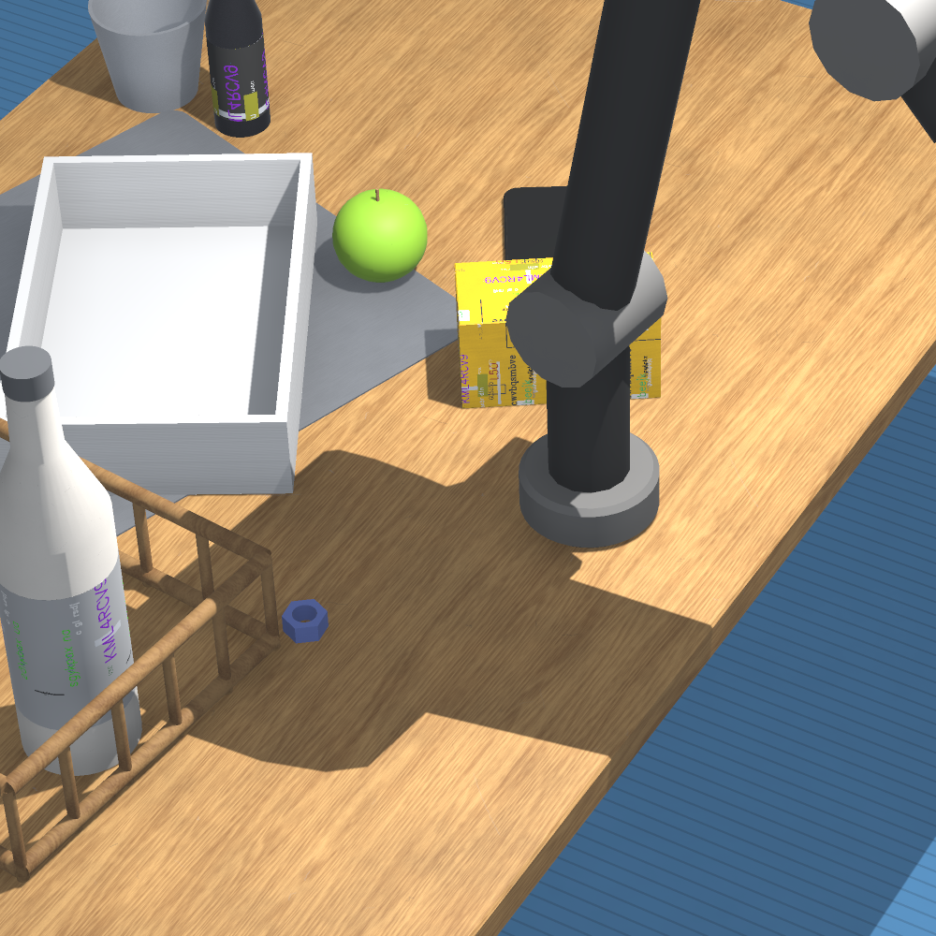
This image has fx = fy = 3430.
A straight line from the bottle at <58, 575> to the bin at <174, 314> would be 48cm long.
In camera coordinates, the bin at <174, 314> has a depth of 247cm.
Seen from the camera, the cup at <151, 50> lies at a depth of 261cm.
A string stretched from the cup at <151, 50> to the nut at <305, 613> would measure 58cm.
